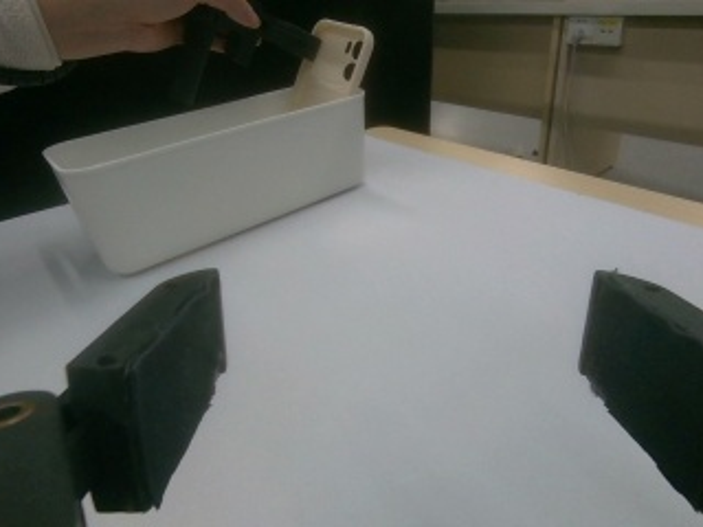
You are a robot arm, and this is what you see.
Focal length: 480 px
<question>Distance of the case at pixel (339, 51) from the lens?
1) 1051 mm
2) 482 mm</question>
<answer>2</answer>
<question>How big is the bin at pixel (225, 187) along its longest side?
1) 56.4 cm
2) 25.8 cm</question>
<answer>2</answer>
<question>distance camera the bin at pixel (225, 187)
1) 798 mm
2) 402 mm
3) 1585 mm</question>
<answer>2</answer>
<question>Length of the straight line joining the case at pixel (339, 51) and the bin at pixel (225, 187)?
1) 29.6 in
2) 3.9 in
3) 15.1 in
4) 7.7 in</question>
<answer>4</answer>
